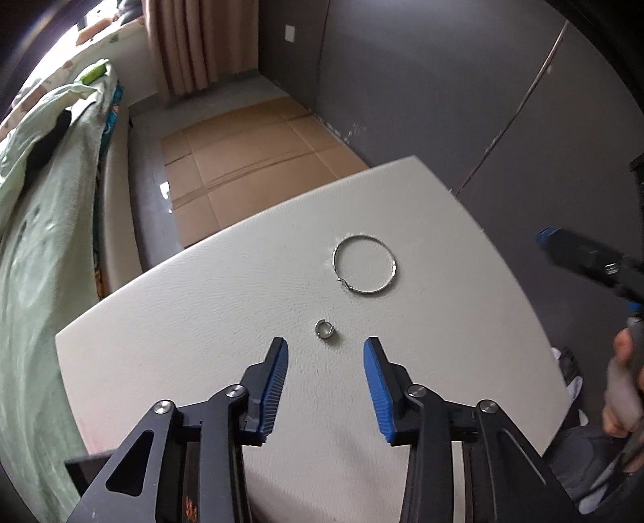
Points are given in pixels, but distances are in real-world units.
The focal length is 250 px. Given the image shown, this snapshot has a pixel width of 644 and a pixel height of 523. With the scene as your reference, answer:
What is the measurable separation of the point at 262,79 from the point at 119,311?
5.114 feet

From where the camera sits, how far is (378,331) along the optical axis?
0.577 feet

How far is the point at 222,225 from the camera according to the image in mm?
700

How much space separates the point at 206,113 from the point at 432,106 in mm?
1041

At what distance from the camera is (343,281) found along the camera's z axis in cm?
18.5

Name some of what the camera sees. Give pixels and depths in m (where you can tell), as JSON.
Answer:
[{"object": "thin silver wire bangle", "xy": [365, 265]}, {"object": "small silver ring", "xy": [324, 329]}, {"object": "white rectangular bench", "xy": [201, 322], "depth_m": 0.162}]

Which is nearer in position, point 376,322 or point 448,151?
point 376,322

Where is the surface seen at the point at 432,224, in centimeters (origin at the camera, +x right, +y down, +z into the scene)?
(10.3, -5.3, 21.7)

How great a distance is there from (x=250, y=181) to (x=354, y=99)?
0.473 metres

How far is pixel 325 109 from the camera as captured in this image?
2.847 feet

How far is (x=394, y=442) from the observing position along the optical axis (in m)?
0.063

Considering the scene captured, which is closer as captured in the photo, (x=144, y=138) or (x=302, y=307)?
(x=302, y=307)

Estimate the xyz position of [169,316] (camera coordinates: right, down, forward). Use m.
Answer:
(-0.116, 0.028, 0.159)

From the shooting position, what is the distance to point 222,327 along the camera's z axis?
0.163 meters

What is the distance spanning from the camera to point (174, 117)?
2.978 feet

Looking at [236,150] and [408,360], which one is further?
[236,150]

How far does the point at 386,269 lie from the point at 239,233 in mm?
123

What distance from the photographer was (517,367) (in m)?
0.172
